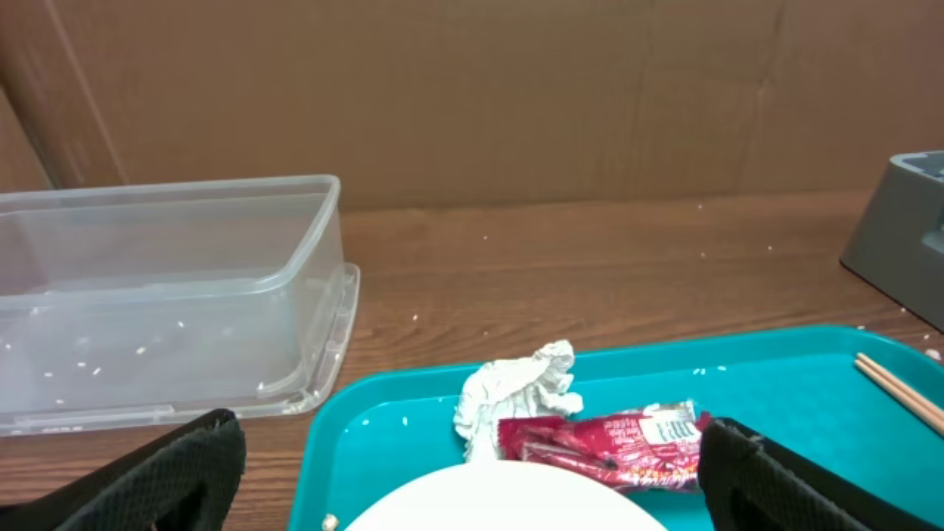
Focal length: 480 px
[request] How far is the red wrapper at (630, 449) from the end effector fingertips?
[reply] Measured at the fingertips, my distance to the red wrapper at (630, 449) is 21.2 cm.
